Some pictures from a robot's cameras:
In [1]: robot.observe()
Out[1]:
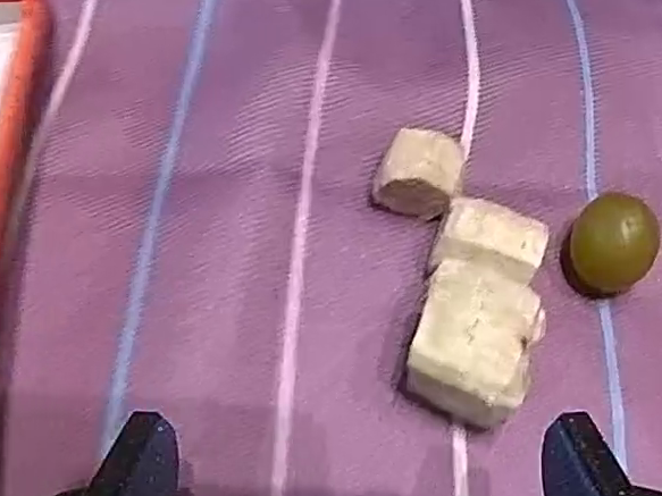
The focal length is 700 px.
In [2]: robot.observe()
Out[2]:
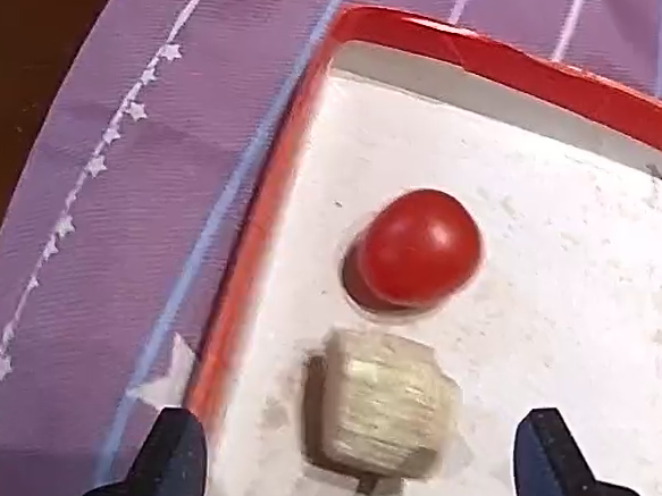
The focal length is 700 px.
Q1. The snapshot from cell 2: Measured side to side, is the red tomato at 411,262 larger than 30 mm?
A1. yes

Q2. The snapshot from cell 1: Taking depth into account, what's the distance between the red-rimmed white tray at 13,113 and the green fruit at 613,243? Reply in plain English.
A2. The distance is about 162 mm.

